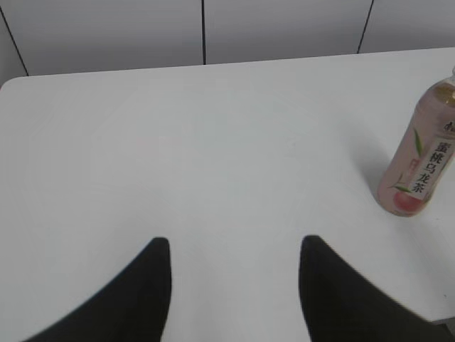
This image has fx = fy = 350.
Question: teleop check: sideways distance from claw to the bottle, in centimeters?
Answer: Right by 21.4 cm

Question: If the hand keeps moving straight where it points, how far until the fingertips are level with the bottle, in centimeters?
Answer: 28.7 cm

